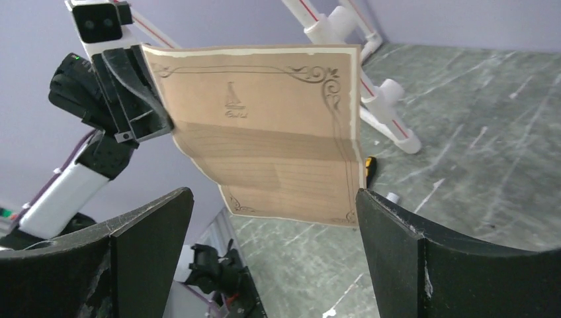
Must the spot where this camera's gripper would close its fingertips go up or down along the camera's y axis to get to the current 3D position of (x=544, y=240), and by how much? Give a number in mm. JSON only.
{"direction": "down", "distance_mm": 85}

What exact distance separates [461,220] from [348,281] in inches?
8.46

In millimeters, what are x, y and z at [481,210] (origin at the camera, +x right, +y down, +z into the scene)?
(291, 78, 423)

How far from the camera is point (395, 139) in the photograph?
55.0 cm

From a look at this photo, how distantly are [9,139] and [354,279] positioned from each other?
86.9 centimetres

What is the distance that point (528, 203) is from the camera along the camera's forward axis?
1.271ft

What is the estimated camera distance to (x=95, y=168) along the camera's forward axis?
42.0cm

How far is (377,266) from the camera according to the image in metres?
0.115

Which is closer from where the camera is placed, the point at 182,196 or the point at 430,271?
the point at 430,271

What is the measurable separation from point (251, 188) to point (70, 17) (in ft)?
2.120

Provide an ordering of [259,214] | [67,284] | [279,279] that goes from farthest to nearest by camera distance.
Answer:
[279,279] → [259,214] → [67,284]

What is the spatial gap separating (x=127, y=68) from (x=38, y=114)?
0.598m

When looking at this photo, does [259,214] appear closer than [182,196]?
No

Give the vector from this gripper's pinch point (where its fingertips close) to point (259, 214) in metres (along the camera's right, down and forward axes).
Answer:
(-0.029, 0.056, 0.230)

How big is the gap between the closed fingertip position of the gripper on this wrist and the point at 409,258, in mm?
78

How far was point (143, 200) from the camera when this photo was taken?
844 mm

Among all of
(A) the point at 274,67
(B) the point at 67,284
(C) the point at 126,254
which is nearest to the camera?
(B) the point at 67,284

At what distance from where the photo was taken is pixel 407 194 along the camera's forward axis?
52.2 cm

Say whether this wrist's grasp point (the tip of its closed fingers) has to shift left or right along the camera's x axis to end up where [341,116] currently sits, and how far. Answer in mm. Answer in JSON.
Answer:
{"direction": "right", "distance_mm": 46}

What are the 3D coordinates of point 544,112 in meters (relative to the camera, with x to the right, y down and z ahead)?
(0.394, -0.068, 0.431)

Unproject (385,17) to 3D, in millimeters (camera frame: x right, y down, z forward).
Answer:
(260, -365, 743)

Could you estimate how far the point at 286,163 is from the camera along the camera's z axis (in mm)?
280

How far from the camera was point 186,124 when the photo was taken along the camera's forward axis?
25.7cm

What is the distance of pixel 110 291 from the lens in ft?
0.261

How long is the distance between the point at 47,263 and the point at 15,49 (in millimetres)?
846

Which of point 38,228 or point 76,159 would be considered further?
point 38,228

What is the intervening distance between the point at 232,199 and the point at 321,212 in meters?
0.115
